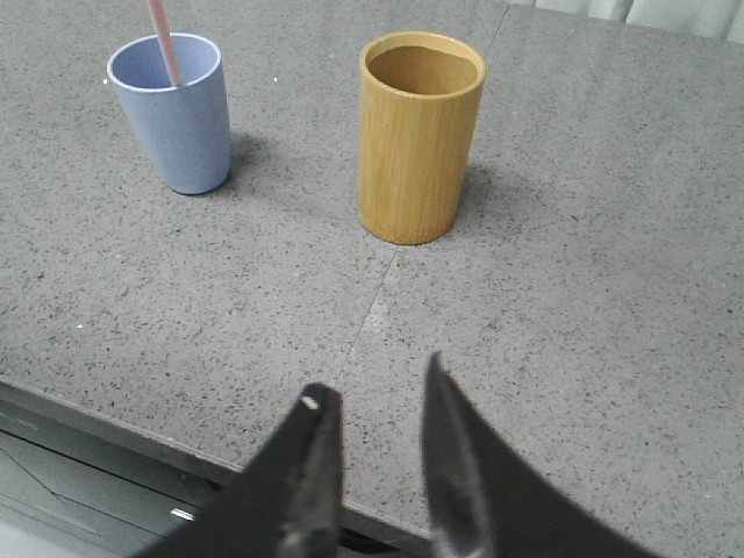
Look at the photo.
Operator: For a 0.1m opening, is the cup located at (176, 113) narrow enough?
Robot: yes
